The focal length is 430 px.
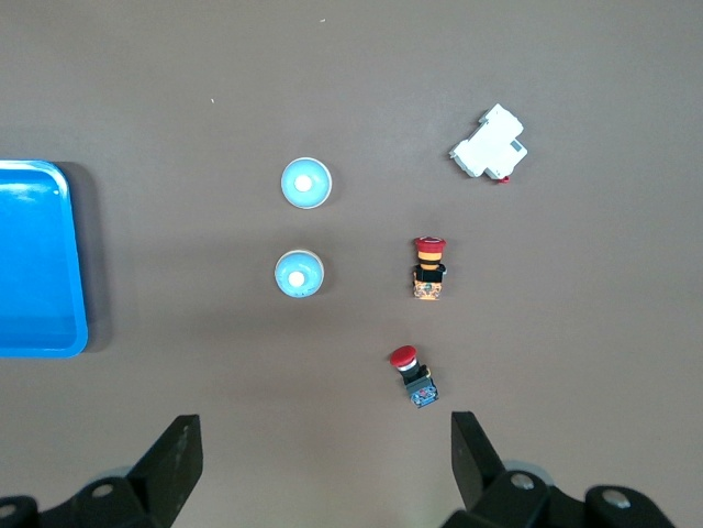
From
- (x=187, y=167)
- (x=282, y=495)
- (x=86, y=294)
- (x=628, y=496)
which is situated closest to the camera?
(x=628, y=496)

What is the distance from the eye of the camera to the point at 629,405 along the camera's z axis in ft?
1.929

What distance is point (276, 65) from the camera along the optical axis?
1.713 feet

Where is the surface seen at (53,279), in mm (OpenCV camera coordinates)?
(-416, 20, 582)

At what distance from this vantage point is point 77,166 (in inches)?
21.82

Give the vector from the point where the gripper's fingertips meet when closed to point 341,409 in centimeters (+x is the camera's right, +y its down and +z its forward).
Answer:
(-0.8, 14.6, 44.4)

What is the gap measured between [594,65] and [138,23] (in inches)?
21.95

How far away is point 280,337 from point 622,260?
46.6 centimetres

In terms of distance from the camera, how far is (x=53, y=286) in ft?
1.915

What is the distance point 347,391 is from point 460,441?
1.594 feet

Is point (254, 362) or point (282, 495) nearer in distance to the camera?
point (254, 362)

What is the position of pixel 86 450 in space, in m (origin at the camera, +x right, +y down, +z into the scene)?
(-0.406, 0.280, 0.639)

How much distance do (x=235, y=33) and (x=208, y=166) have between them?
165 millimetres

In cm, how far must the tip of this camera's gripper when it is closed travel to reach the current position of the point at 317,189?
38.4

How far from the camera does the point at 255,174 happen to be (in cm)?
55.0

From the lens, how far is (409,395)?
57.5 cm

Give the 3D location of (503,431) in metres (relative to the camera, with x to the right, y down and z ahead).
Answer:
(0.214, 0.237, 0.604)

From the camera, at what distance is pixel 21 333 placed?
1.963 feet

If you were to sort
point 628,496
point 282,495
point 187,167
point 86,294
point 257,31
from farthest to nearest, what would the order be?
point 282,495 → point 86,294 → point 187,167 → point 257,31 → point 628,496

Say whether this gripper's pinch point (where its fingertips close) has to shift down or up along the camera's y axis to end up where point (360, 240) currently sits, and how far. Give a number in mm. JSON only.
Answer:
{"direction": "up", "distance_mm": 93}

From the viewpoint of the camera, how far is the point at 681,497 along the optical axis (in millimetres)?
612

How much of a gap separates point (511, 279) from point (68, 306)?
0.609 meters

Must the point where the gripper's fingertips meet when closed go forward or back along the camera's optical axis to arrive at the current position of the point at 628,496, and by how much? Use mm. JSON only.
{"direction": "back", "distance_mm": 70}

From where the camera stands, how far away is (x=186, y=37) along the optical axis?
0.519 meters

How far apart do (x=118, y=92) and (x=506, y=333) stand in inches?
23.49

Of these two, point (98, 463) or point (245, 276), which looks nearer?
point (245, 276)

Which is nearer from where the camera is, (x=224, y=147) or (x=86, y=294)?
(x=224, y=147)
